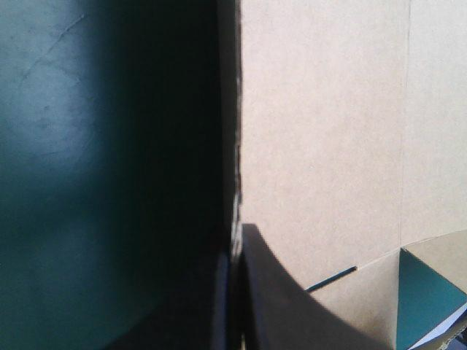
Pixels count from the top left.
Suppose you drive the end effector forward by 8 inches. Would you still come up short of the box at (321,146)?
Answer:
nope
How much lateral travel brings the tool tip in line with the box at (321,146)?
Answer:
right by 2.4 inches
